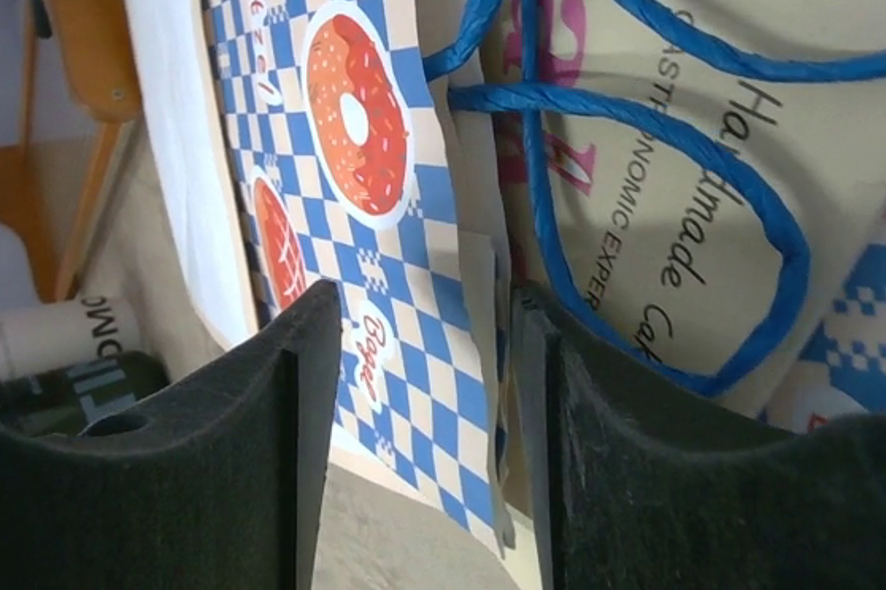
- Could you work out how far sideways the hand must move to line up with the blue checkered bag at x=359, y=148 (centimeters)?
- 1.5 cm to the left
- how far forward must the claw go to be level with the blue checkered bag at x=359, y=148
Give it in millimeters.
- Roughly 29 mm
